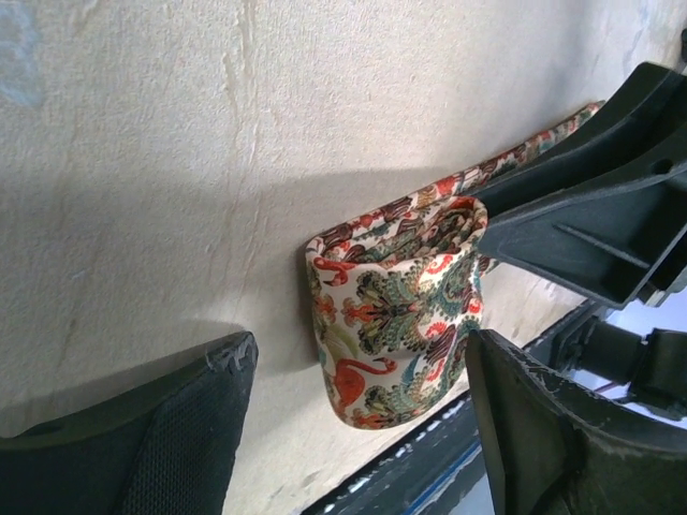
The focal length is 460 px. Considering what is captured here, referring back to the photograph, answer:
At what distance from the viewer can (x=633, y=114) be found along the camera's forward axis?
0.199m

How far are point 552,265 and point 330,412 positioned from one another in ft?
0.385

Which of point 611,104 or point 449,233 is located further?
point 611,104

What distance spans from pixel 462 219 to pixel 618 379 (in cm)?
42.9

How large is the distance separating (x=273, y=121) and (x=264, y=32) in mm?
23

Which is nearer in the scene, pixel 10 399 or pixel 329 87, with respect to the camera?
pixel 10 399

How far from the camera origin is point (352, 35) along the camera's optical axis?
143 mm

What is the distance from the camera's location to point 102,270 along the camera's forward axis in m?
0.113

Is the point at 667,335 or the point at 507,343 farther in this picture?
the point at 667,335

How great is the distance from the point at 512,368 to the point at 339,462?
0.142m

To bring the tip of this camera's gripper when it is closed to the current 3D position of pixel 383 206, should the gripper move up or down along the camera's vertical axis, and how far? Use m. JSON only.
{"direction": "up", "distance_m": 0.046}

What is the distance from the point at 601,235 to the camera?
0.189 m

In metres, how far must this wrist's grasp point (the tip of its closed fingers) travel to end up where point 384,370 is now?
0.011

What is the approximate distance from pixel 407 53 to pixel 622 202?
10.8cm

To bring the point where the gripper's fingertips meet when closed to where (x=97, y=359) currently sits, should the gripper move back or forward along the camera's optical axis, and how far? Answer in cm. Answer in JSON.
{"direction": "back", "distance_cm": 2.8}

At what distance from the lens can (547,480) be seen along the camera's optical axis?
3.27 inches

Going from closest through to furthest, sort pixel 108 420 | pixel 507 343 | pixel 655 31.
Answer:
pixel 108 420 → pixel 507 343 → pixel 655 31

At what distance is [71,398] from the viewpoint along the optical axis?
11.8 centimetres

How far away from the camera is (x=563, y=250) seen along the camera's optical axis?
0.192m

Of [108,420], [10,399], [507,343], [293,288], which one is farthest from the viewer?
[293,288]

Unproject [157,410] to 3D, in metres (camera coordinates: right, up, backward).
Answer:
(-0.034, -0.028, -0.089)

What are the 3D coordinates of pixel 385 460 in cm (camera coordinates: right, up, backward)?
(2.4, -11.4, -25.6)

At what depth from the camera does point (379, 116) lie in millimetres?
164

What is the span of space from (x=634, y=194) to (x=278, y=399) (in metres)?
0.166

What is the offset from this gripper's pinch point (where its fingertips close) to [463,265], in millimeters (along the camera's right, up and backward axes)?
(32, 24, -5)

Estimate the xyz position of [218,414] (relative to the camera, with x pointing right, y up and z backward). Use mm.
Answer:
(-31, -39, -118)

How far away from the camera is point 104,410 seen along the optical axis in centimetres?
9.0
